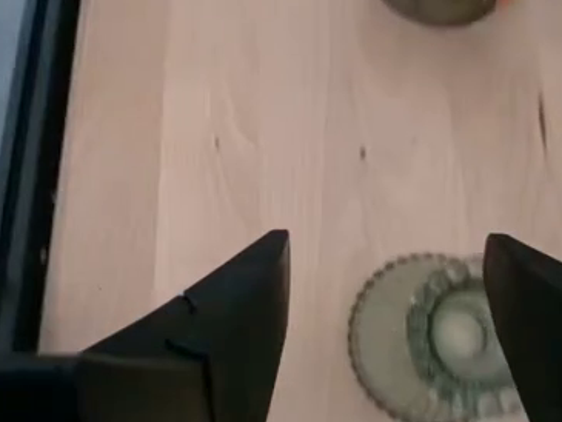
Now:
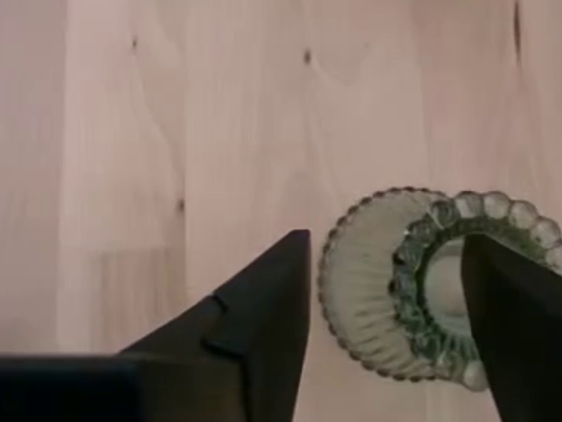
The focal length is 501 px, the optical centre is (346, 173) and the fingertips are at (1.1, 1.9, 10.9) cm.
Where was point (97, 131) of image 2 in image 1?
[186, 217]
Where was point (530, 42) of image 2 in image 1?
[554, 136]
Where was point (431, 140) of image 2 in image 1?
[472, 222]
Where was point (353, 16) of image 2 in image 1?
[400, 117]
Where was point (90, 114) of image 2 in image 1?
[179, 203]
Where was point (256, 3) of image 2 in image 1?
[318, 108]
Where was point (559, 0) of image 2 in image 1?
out of view
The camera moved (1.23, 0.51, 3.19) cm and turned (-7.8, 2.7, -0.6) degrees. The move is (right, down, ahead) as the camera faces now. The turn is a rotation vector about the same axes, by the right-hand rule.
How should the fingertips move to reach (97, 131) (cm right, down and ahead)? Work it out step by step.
In image 1: (186, 217)
Lens distortion: small
Without the rotation = (186, 217) rotated by (7.8, -2.7, 0.6) degrees = (160, 147)
Parallax in x = 160 - 97 = 63 px
Pixels from centre = 160 - 346 = -186 px
Depth = (focal length × move right - pixels from centre × move ahead) / parallax = (501 × 1.23 - (-186) × 3.19) / 63 = (616.23 - (-593.34)) / 63 = 1209.57 / 63 = 19.2 cm
Right of the camera = (x - centre x) × depth / focal length = (97 - 346) × 19.2 / 501 = -9.5 cm
Down from the camera = (y - centre y) × depth / focal length = (131 - 173) × 19.2 / 501 = -1.6 cm
Offset = (right, down, depth) - fingertips = (-9.5, -1.6, 19.2) - (1.1, 1.9, 10.9) = (-10.6, -3.5, 8.3) cm
Would closing now pinch that exact spot? no
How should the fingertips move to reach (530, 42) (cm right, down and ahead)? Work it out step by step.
In image 1: (554, 136)
Lens distortion: small
Without the rotation = (554, 136) rotated by (7.8, -2.7, 0.6) degrees = (531, 70)
Parallax in y = 70 - 42 = 28 px
Pixels from centre = 70 - 173 = -103 px
Depth = (focal length × move down - pixels from centre × move ahead) / parallax = (501 × 0.51 - (-103) × 3.19) / 28 = (255.51 - (-328.57)) / 28 = 584.08 / 28 = 20.9 cm
Right of the camera = (x - centre x) × depth / focal length = (530 - 346) × 20.9 / 501 = 7.7 cm
Down from the camera = (y - centre y) × depth / focal length = (42 - 173) × 20.9 / 501 = -5.5 cm
Offset = (right, down, depth) - fingertips = (7.7, -5.5, 20.9) - (1.1, 1.9, 10.9) = (6.6, -7.4, 10.0) cm
Would closing now pinch that exact spot? no
